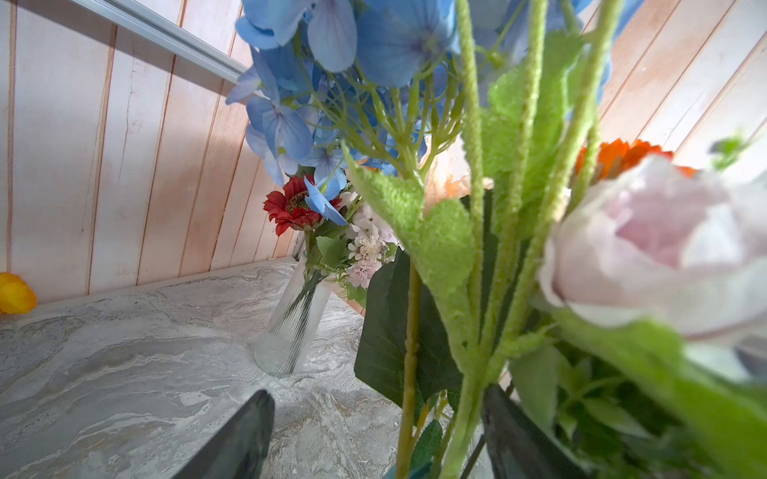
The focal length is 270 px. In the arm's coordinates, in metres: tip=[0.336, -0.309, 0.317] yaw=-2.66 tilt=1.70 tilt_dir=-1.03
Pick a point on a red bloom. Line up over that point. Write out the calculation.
Red bloom: at (293, 204)
Spot straight below the gripper: (373, 402)
Error right in the picture ≈ -0.098 m
Error up in the picture ≈ 0.261 m
Picture right, in the arm's axes = (cos(yaw), sin(yaw)) = (cos(-2.66), sin(-2.66)) = (-0.886, -0.463)
Picture up, in the arm's axes = (-sin(yaw), cos(yaw)) = (0.463, -0.886)
Move = error right · picture right + error up · picture up = -0.098 · (-0.886, -0.463) + 0.261 · (0.463, -0.886) = (0.208, -0.186) m
New position = tip + move = (0.336, -0.309) + (0.208, -0.186) = (0.544, -0.495) m
Distance to move = √(0.208² + (-0.186)²) = 0.279 m
Lined up already (within 0.02 m)? 0.279 ≥ 0.02, so no
